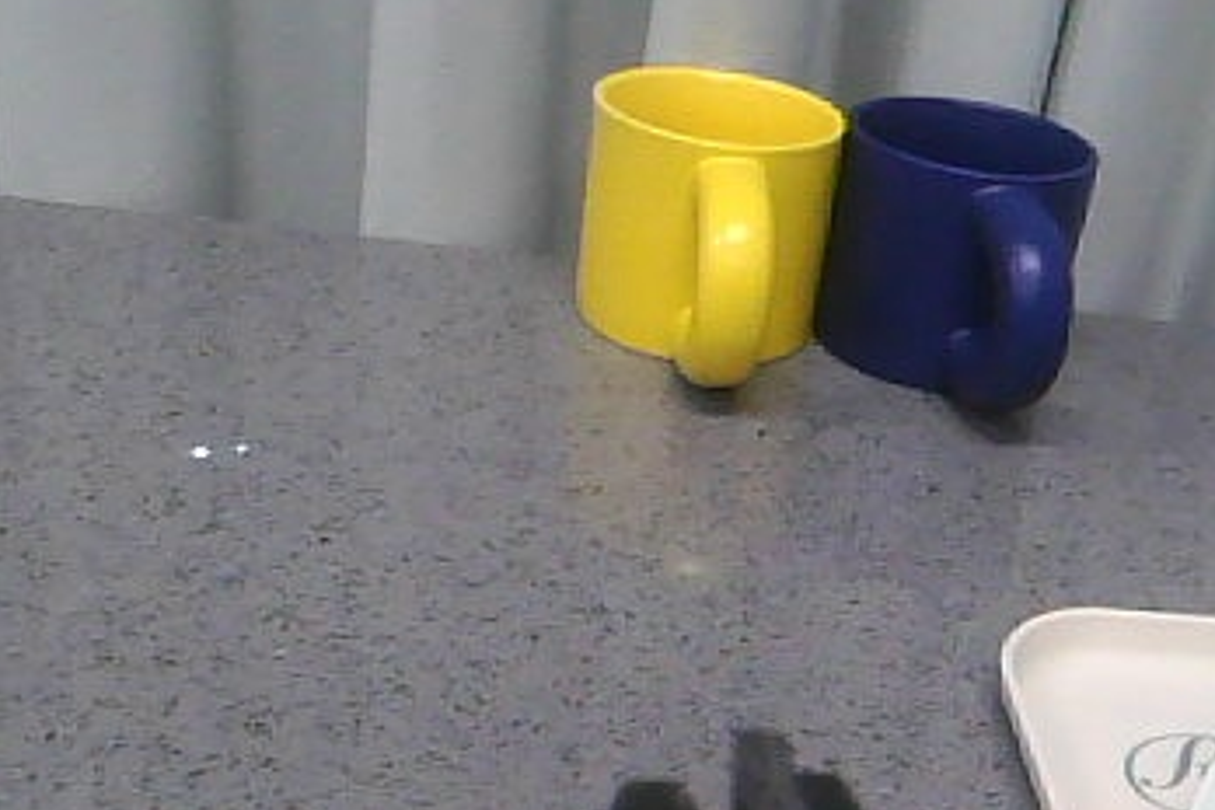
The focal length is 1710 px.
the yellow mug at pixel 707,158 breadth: 84 mm
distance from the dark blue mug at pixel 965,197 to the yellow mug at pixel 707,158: 86 mm
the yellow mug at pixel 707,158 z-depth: 559 mm
